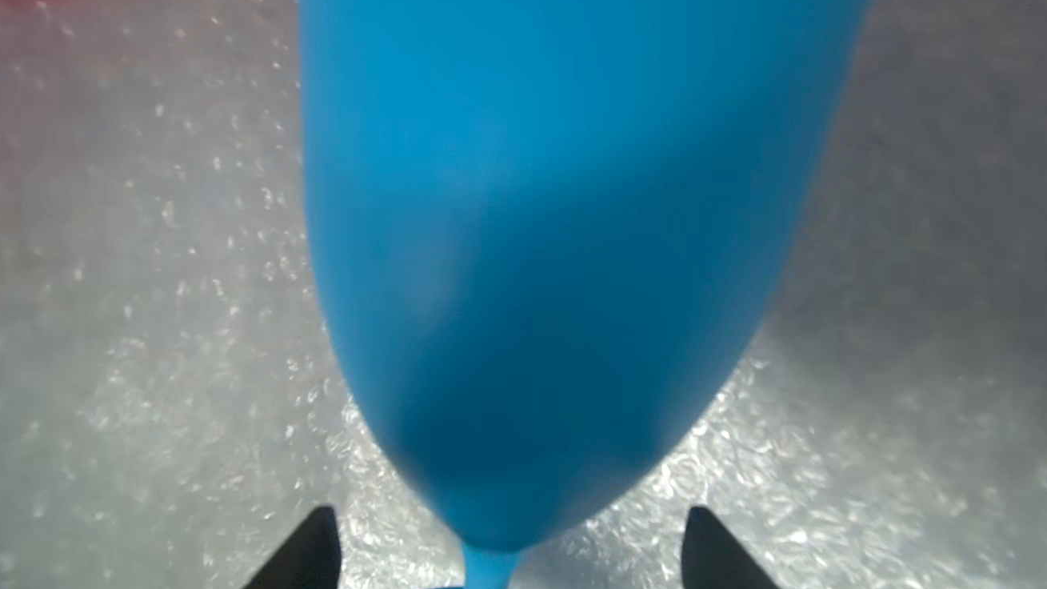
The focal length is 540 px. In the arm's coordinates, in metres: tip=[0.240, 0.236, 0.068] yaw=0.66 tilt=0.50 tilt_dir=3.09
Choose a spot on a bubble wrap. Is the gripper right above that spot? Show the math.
Bubble wrap: at (993, 444)
Going straight down, the gripper lands at: (516, 544)
Error right in the picture: about 0.087 m
Error up in the picture: about 0.007 m
Picture right, in the arm's axes = (cos(yaw), sin(yaw)) = (cos(0.66), sin(0.66)) = (0.790, 0.613)
Picture up, in the arm's axes = (-sin(yaw), cos(yaw)) = (-0.613, 0.790)
Move = error right * picture right + error up * picture up = 0.087 * (0.790, 0.613) + 0.007 * (-0.613, 0.790) = (0.064, 0.059) m
New position = tip + move = (0.240, 0.236) + (0.064, 0.059) = (0.304, 0.295) m
Length of the move = sqrt(0.064^2 + 0.059^2) = 0.087 m
Lined up (within 0.02 m)? 0.087 >= 0.02, so no
